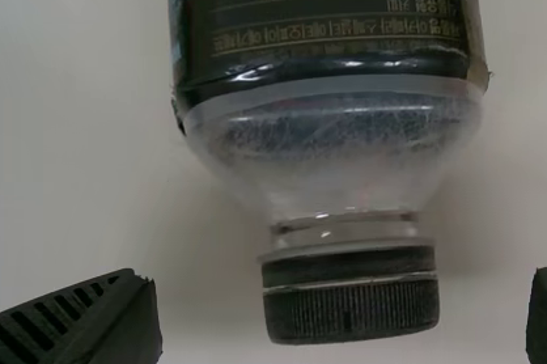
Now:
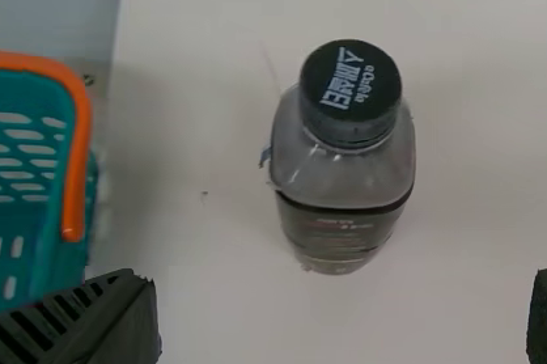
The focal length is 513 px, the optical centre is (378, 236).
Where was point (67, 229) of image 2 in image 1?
out of view
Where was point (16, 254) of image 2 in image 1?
out of view
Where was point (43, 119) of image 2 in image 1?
out of view
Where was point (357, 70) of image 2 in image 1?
out of view
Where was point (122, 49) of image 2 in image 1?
out of view
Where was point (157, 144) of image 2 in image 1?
out of view
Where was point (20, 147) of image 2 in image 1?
out of view
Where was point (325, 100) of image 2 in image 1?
out of view
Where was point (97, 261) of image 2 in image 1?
out of view
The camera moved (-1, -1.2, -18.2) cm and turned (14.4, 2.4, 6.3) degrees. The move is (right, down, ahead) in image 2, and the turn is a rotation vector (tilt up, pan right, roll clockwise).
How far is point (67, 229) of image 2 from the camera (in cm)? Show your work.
Same point in image 1: out of view, so can't triangulate
Depth ≈ 26.2 cm
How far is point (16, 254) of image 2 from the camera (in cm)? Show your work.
Same point in image 1: out of view, so can't triangulate
Depth ≈ 45.0 cm
